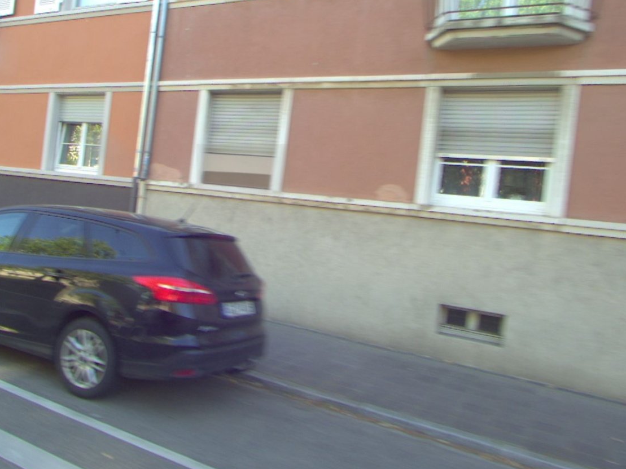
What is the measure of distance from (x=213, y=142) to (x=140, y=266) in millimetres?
5288

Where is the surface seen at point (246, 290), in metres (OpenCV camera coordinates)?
(-0.58, 0.46, 4.78)

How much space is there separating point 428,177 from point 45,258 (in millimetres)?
5023

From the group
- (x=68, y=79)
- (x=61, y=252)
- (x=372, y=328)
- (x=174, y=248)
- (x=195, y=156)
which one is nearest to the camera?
(x=174, y=248)

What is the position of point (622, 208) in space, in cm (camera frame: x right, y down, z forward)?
(344, -29, 684)

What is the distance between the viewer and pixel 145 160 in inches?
370

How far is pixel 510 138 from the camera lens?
746 centimetres

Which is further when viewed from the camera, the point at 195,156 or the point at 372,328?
the point at 195,156

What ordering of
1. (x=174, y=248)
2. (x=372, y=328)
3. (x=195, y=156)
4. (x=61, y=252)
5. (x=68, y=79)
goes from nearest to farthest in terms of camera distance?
(x=174, y=248) < (x=61, y=252) < (x=372, y=328) < (x=195, y=156) < (x=68, y=79)

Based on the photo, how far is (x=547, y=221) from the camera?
7.03 metres

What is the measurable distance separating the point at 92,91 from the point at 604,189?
839 centimetres

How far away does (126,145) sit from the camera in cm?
974

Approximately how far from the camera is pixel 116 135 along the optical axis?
985cm

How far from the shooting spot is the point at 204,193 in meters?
8.94

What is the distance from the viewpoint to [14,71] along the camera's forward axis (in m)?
11.1

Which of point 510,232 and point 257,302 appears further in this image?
point 510,232

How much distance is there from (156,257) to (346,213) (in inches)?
163

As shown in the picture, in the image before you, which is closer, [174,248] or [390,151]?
[174,248]

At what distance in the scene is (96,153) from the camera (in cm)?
1070

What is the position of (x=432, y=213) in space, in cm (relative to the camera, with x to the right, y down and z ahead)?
(152, -26, 754)

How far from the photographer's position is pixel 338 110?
8.20 m

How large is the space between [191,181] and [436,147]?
3.94m

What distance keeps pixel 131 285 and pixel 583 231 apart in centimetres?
525
